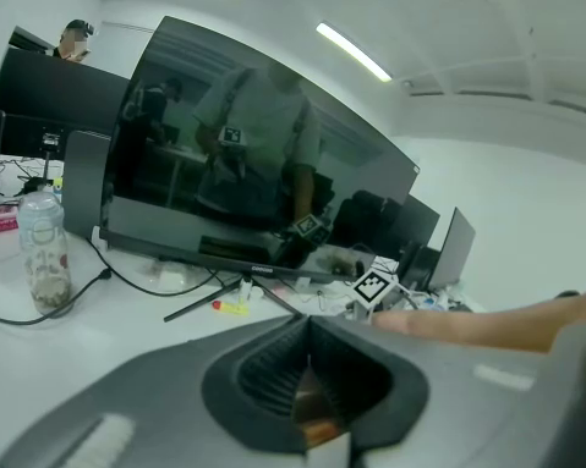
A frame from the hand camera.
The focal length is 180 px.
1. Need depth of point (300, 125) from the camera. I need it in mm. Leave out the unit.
283
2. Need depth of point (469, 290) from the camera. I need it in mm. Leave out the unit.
1683
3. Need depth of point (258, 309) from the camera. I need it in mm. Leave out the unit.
415
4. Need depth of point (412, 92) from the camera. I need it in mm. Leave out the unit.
2710
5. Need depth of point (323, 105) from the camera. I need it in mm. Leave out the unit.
280
